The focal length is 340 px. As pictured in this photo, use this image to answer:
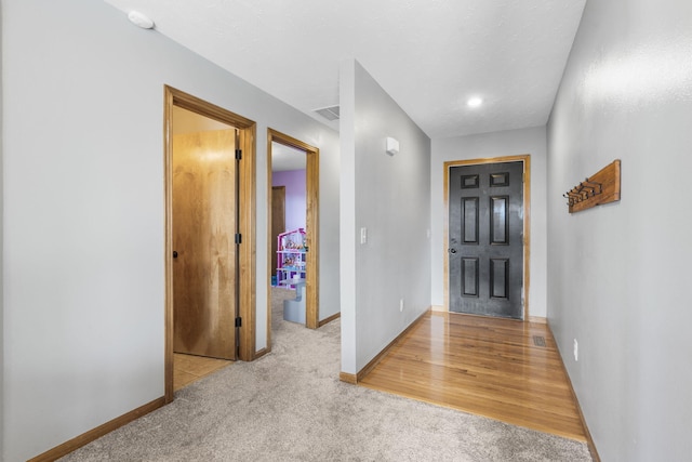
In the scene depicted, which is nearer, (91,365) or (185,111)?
(91,365)

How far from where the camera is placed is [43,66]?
163 centimetres

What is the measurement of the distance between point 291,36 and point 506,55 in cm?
152

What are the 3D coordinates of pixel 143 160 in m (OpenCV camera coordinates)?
(-1.24, -0.43, 2.07)

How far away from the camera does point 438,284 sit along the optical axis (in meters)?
4.68

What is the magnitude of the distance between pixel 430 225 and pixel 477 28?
9.40 feet

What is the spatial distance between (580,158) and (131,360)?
2952mm

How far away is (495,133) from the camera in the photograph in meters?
4.34

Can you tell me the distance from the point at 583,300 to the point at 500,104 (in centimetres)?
220

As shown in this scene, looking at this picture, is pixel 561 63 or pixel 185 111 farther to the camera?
pixel 185 111

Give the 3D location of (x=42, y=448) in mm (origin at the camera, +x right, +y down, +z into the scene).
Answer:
(-1461, 1047, 1628)

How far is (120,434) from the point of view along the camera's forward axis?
74.4 inches

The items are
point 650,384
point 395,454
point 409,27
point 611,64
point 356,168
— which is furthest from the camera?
point 356,168

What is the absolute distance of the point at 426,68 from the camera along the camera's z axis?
2.62 metres

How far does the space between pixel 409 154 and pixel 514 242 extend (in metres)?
1.82

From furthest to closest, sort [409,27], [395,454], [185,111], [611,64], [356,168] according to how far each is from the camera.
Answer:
[185,111]
[356,168]
[409,27]
[395,454]
[611,64]

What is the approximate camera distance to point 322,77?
278 centimetres

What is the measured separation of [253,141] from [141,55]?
3.38 ft

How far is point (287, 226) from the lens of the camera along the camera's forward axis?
8164 mm

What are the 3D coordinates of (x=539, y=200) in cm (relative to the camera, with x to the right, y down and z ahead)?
(237, -37, 414)

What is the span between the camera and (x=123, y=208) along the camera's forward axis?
1966 millimetres

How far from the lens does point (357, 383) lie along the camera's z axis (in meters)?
2.52

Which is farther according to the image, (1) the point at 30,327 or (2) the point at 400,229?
(2) the point at 400,229
